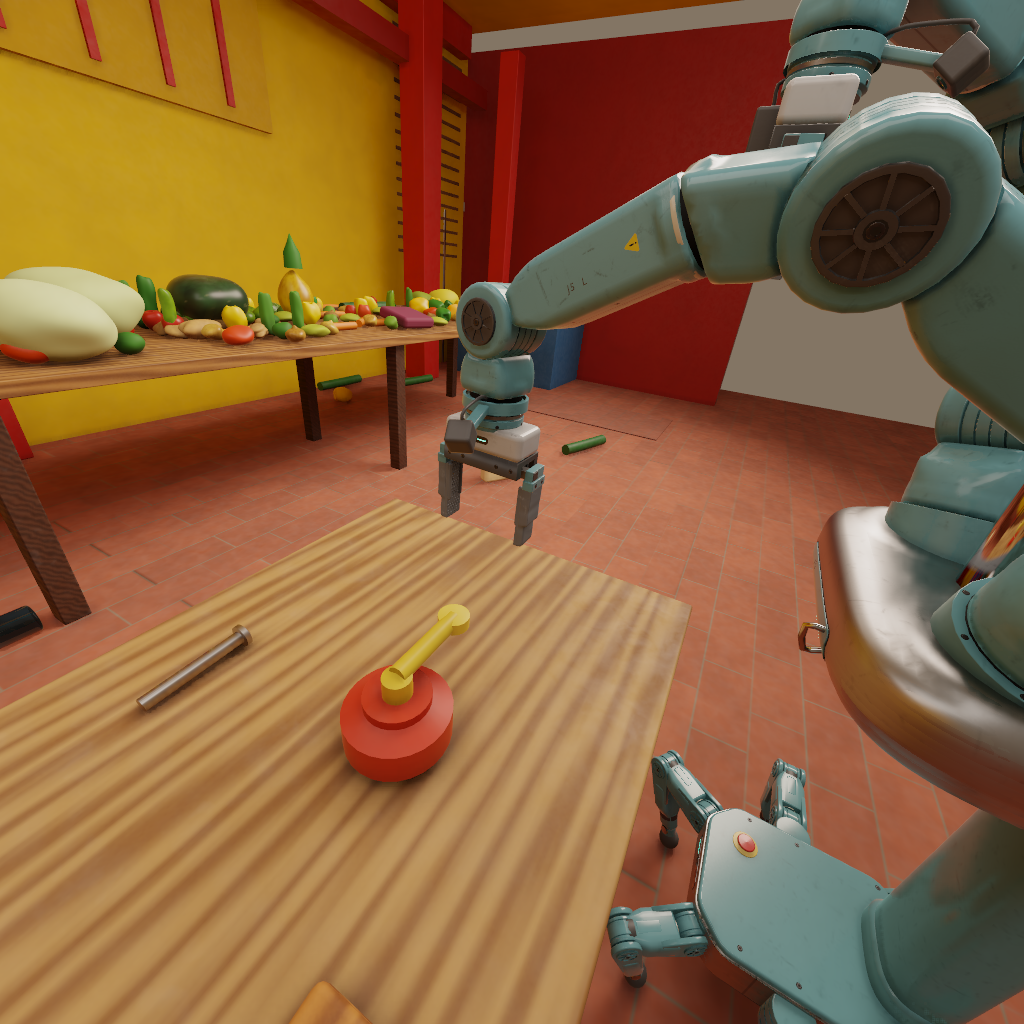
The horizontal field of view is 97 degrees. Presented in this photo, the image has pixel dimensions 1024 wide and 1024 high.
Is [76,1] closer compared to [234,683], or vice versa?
[234,683]

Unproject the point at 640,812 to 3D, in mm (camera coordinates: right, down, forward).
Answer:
(348, 813, 1215)

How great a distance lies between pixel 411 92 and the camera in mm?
4096

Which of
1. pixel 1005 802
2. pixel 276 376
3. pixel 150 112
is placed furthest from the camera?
pixel 276 376

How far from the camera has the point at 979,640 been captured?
392 millimetres

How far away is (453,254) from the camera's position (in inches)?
230.68

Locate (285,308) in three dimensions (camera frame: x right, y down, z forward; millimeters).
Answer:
(-1343, -1207, 2664)

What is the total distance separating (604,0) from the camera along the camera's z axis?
162.57 inches

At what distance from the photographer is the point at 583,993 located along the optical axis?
31.4 cm

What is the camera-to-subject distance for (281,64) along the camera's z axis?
135.72 inches

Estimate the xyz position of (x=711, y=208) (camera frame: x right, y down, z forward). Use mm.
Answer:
(122, -185, 274)

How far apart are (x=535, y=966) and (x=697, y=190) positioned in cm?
53.4

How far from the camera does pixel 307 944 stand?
323mm

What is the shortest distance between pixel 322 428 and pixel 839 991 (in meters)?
3.792

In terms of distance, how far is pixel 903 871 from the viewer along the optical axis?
1.146 meters

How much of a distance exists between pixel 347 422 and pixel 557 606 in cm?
352.0

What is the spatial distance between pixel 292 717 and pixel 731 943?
867 millimetres

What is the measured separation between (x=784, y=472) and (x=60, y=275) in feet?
14.341

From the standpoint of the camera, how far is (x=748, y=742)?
4.704 ft

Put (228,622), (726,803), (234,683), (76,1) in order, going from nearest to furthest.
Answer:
(234,683) → (228,622) → (726,803) → (76,1)

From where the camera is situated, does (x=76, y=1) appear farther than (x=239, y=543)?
Yes

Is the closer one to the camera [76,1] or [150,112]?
[76,1]

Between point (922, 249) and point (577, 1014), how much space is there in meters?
0.511
